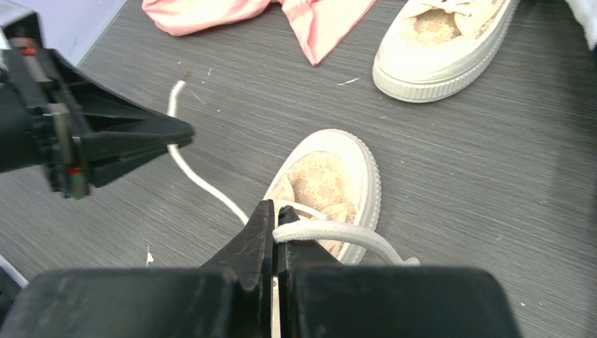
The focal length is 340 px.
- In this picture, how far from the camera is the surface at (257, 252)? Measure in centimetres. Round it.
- 9 centimetres
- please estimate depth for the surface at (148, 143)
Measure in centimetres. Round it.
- 24 centimetres
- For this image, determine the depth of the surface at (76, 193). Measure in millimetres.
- 222 millimetres
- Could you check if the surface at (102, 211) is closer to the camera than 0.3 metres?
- no
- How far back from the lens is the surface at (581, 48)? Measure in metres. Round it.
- 0.33 metres
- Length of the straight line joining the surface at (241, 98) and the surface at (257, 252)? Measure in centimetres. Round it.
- 34 centimetres
